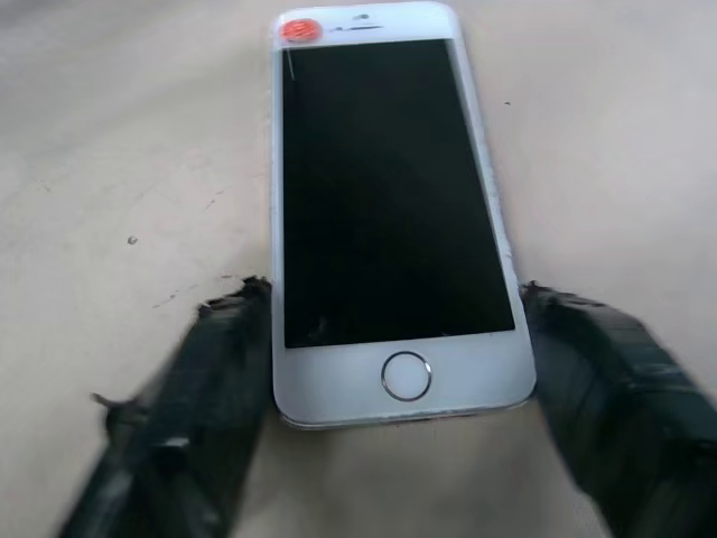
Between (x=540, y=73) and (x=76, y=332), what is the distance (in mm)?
137

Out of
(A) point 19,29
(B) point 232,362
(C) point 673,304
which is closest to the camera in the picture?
(B) point 232,362

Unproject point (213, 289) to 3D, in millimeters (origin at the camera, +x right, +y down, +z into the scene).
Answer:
(-32, 5, 103)

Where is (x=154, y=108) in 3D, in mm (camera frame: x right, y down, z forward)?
(-55, -45, 122)

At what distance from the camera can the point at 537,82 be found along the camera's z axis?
122 mm

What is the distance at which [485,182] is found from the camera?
0.105 m

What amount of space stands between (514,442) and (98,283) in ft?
0.325

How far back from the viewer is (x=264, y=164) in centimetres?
11.4

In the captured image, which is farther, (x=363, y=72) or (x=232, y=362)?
(x=363, y=72)

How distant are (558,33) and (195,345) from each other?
0.132m

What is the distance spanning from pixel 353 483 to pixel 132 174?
0.304 ft

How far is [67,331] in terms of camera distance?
9.9 cm

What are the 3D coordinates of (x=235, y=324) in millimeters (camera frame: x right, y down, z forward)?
(-21, 10, 78)

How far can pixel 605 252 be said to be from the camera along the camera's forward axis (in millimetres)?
104

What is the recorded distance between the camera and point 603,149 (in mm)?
114

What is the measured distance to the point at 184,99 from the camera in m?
0.123

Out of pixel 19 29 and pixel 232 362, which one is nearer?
pixel 232 362

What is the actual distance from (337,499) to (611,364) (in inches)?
2.17

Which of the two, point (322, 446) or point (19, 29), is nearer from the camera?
point (322, 446)

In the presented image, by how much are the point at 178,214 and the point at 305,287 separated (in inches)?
1.59

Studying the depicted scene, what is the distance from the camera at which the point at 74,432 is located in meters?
0.091

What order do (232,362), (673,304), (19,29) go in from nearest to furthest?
(232,362) < (673,304) < (19,29)

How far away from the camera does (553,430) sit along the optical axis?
0.082 m
